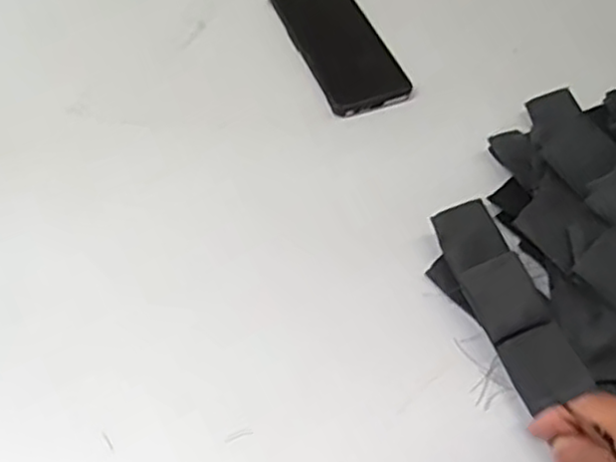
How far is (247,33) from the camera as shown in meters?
0.68

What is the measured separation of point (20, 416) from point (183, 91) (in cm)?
30.3

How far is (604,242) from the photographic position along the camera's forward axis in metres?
0.49

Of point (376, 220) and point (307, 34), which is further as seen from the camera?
point (307, 34)

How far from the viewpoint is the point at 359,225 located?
54.8 centimetres

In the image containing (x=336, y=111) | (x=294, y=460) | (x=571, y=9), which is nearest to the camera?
(x=294, y=460)

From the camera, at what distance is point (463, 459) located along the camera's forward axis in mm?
453

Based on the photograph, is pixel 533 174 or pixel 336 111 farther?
pixel 336 111

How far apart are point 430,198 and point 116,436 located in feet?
0.96

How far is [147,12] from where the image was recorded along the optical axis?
0.68 meters

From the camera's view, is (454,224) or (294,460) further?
(454,224)

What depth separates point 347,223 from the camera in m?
0.55

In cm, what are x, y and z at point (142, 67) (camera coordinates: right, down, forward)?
(-14.9, -14.8, 63.3)

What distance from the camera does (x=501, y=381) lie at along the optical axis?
485mm

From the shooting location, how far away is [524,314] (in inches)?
18.91

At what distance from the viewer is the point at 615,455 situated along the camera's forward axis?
33.7 cm

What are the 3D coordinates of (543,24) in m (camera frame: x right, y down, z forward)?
(0.235, -0.206, 0.706)

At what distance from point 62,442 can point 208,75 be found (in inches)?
13.40

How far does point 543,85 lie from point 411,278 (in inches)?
12.02

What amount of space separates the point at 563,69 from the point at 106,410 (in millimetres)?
537

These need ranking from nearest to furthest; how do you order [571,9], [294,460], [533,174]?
[294,460]
[533,174]
[571,9]

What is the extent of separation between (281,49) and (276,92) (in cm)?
5.9

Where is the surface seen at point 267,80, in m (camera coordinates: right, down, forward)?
(-0.037, -0.136, 0.634)
